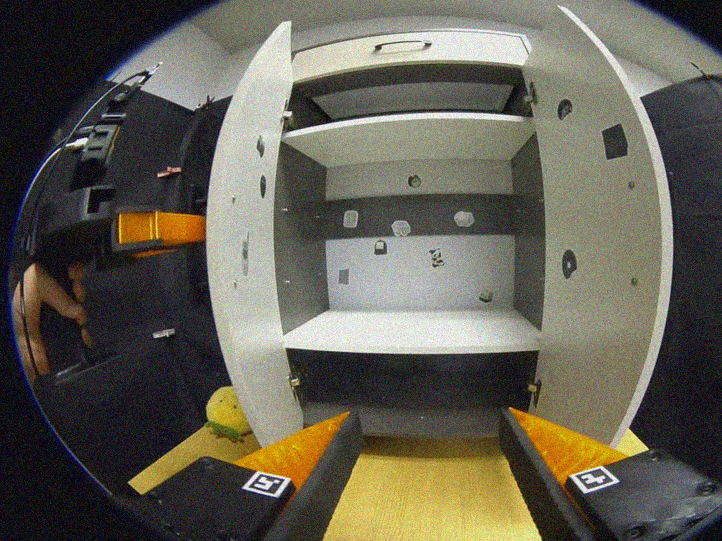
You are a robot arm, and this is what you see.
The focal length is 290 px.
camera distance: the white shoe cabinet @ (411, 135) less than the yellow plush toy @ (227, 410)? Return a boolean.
true
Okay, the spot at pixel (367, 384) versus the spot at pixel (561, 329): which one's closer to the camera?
spot at pixel (561, 329)
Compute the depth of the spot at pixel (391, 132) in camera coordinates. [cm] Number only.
51.3
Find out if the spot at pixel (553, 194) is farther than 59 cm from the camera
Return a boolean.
false
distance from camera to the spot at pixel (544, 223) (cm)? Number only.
41.7
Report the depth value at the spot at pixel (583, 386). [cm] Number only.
22.6
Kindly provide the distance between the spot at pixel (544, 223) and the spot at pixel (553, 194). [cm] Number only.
10.4
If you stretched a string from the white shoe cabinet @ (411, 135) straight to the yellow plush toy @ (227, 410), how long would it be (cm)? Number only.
91.8
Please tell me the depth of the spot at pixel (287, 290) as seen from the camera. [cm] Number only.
56.9
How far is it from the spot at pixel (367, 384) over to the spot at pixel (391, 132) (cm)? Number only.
68.9
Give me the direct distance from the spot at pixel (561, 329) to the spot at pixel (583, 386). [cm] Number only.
10.5
